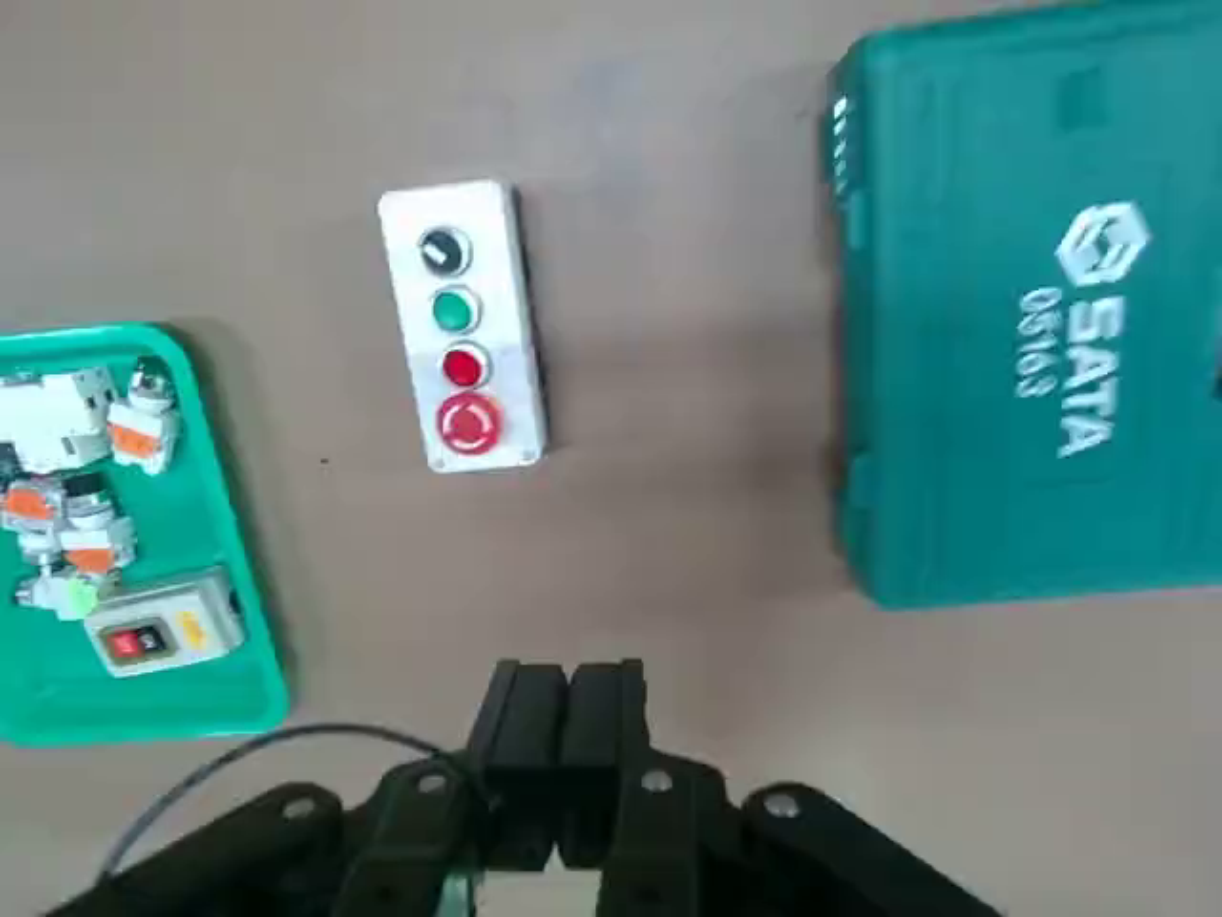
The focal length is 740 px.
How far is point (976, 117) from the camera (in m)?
0.382
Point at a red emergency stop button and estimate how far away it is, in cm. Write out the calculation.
Position in the image: (463, 425)
Endpoints: (436, 424), (503, 424)
Size in the image = 503 - 436 = 67 px
True size ≈ 4.0 cm
Depth = focal length * true size / size in the image = 740 * 4.0 / 67 = 44.2 cm
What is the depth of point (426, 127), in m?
0.462
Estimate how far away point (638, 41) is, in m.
0.441
